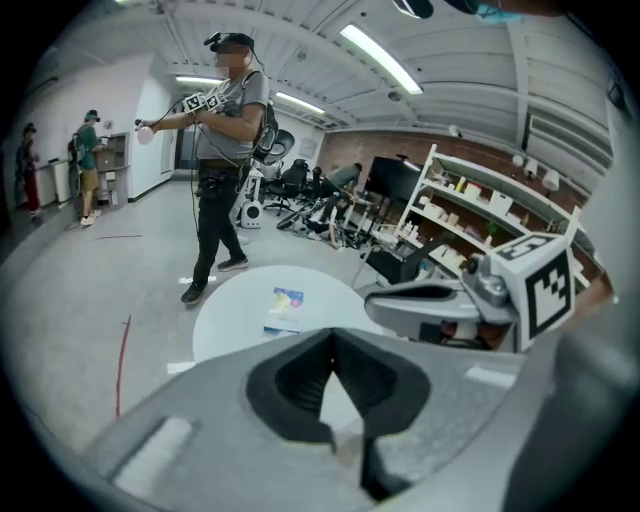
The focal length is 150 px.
est. distance the surface at x=294, y=217 to the surface at x=305, y=116:
4.0 m
the surface at x=294, y=217 z distance from camera:
2.3 m
camera depth of the surface at x=318, y=250:
2.1 m
